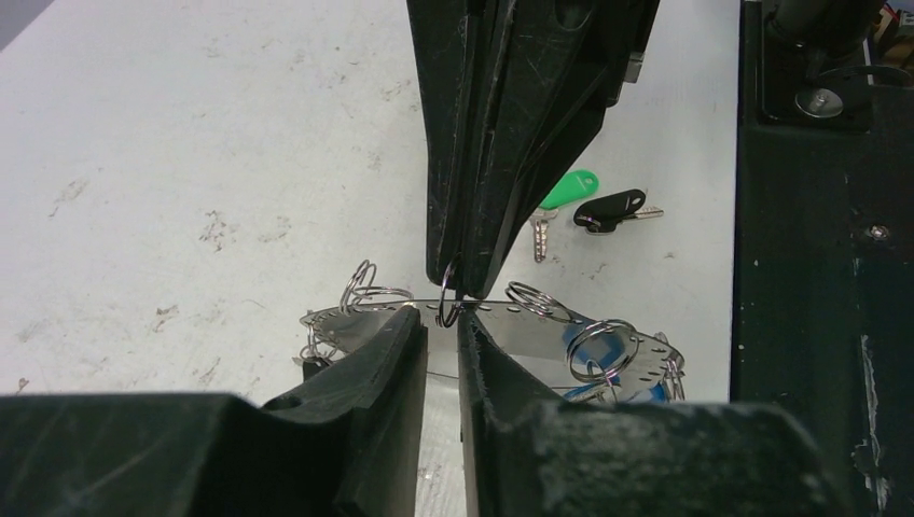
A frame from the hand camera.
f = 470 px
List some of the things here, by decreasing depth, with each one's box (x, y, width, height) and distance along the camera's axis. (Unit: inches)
black key: [573, 190, 73, 44], 11.7 in
silver metal ring: [566, 319, 70, 64], 6.2 in

